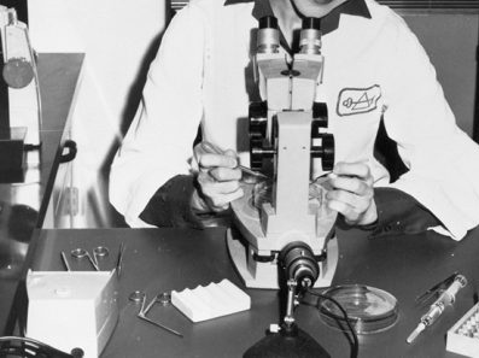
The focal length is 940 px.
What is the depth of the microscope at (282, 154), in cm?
129.0
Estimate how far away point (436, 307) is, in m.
1.290
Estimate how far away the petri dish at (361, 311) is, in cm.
128.4
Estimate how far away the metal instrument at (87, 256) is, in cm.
143.5
